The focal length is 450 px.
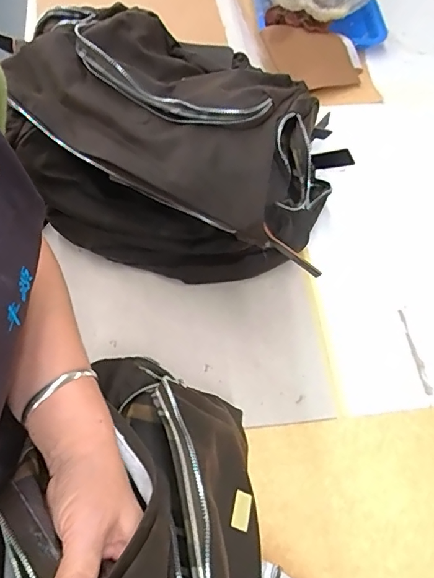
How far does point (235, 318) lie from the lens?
0.535m

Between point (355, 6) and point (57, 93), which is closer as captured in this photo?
point (57, 93)

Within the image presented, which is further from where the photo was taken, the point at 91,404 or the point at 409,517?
the point at 409,517

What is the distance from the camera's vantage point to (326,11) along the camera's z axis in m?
0.695

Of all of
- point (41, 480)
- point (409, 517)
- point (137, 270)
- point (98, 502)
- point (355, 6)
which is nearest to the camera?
point (98, 502)

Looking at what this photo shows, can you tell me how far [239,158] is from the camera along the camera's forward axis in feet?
1.294

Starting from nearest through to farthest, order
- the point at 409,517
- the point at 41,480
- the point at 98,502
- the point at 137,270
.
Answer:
the point at 98,502 < the point at 41,480 < the point at 409,517 < the point at 137,270

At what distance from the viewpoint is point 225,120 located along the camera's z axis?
15.73 inches

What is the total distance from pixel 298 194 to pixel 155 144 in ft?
0.473

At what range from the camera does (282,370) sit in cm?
51.5

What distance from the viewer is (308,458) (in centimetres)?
47.4

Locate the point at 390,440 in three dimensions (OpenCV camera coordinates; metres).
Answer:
(0.181, 0.158, 0.487)

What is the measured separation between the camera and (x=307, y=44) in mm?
734

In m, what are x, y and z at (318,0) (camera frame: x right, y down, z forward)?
(0.158, -0.448, 0.690)

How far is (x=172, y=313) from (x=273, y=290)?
0.410ft

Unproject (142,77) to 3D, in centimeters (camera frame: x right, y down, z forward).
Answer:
(-7.5, -21.3, 44.2)

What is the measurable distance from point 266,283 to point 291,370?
10.6 centimetres

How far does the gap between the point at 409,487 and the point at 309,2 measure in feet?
2.249

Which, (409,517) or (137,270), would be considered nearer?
(409,517)

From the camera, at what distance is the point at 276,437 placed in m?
0.482

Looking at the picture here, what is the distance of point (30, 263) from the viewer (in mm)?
260

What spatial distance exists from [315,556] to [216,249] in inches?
12.39

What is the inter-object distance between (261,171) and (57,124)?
20.6 centimetres
